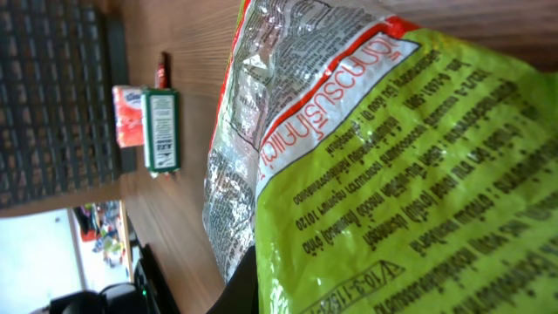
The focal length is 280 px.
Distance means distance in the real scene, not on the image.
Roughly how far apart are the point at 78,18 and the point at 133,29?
0.124 m

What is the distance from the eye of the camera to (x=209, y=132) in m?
0.245

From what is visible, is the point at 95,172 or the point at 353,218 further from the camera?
the point at 95,172

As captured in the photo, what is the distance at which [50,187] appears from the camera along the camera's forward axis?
0.521 meters

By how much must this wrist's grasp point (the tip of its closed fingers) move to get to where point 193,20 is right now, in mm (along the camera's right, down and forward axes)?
(-70, -150, 145)

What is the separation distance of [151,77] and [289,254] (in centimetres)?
39.3

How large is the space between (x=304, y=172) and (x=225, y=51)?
0.157 meters

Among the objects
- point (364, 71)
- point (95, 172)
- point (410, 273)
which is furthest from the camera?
point (95, 172)

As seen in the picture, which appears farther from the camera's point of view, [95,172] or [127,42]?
[95,172]

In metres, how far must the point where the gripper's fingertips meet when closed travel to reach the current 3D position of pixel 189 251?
0.289

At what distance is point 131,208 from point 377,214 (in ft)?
2.749

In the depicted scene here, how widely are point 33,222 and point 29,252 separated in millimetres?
215

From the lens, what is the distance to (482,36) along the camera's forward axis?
0.255 feet

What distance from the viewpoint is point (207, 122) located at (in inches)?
9.74

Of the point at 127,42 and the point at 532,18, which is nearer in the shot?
the point at 532,18

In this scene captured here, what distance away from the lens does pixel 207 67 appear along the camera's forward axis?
22.9 cm

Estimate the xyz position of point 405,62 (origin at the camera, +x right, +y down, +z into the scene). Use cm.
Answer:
(3.2, -2.4, 7.0)

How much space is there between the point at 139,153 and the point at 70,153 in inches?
4.84

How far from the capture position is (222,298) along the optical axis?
0.061m

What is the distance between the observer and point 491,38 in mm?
76

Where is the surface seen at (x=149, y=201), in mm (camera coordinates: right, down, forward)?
(-237, 84, 526)

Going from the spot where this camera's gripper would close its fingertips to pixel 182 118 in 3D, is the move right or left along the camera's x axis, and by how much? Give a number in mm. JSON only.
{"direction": "left", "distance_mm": 100}

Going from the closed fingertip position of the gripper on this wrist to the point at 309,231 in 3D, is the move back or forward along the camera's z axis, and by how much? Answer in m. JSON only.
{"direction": "back", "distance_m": 0.030}

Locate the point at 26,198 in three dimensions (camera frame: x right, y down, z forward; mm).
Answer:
(-449, 76, 503)

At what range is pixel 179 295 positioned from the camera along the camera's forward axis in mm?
435

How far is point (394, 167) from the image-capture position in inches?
2.57

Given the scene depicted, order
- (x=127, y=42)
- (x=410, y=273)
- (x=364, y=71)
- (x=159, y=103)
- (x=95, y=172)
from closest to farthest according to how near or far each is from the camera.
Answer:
(x=410, y=273), (x=364, y=71), (x=159, y=103), (x=127, y=42), (x=95, y=172)
